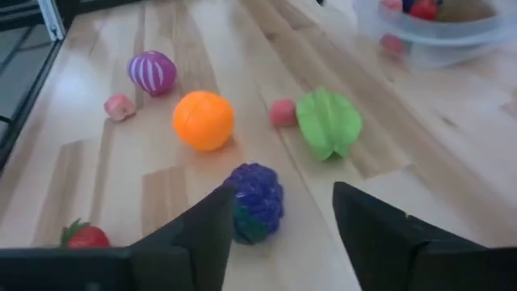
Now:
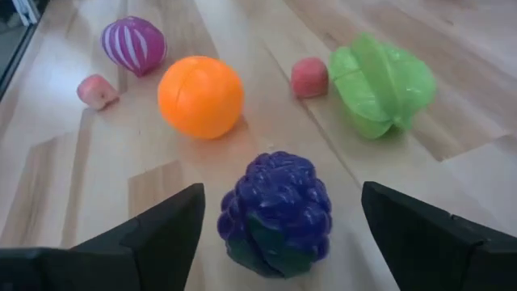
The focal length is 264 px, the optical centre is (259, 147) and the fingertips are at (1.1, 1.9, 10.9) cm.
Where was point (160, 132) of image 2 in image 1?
[167, 142]
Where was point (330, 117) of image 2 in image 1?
[296, 142]
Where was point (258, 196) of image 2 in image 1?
[237, 189]
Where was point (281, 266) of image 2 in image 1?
[247, 233]
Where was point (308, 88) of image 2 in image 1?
[281, 120]
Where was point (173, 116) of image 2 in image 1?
[183, 134]
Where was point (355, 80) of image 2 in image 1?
[311, 119]
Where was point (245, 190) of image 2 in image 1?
[229, 185]
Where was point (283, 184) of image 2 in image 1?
[253, 182]
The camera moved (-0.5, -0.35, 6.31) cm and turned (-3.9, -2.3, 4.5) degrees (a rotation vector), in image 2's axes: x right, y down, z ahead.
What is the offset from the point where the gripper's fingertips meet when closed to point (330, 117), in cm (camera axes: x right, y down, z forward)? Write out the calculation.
Match in image 1: (296, 142)
Lens distortion: small
With the camera's turn undone = (296, 142) rotated by (3.9, 2.3, -4.5) degrees = (306, 121)
Shift in x = 306 - 330 = -24 px
Pixels from centre = 306 - 259 = 47 px
Depth = (focal length * move right - pixels from centre * move ahead) / shift = (264 * (-0.5) - 47 * 6.31) / (-24) = (-132 - 296.57) / (-24) = -428.57 / (-24) = 17.9 cm
Right of the camera = (x - centre x) * depth / focal length = (330 - 259) * 17.9 / 264 = 4.8 cm
Down from the camera = (y - centre y) * depth / focal length = (117 - 147) * 17.9 / 264 = -2.0 cm
From the fingertips = (right, down, depth) - fingertips = (4.8, -2.0, 17.9) - (1.1, 1.9, 10.9) = (3.7, -3.9, 7.0) cm
Is that point where the fingertips would close? no
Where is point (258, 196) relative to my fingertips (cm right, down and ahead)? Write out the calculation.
Match in image 1: (237, 189)
Lens distortion: small
With the camera's turn undone = (237, 189) rotated by (3.9, 2.3, -4.5) degrees = (250, 172)
Shift in y = 172 - 196 = -24 px
Pixels from centre = 172 - 147 = 25 px
Depth = (focal length * move down - pixels from centre * move ahead) / shift = (264 * (-0.35) - 25 * 6.31) / (-24) = (-92.4 - 157.75) / (-24) = -250.15 / (-24) = 10.4 cm
Right of the camera = (x - centre x) * depth / focal length = (258 - 259) * 10.4 / 264 = 0.0 cm
Down from the camera = (y - centre y) * depth / focal length = (196 - 147) * 10.4 / 264 = 1.9 cm
From the fingertips = (right, down, depth) - fingertips = (0.0, 1.9, 10.4) - (1.1, 1.9, 10.9) = (-1.1, 0.0, -0.5) cm
Is that point where the fingertips would close? yes
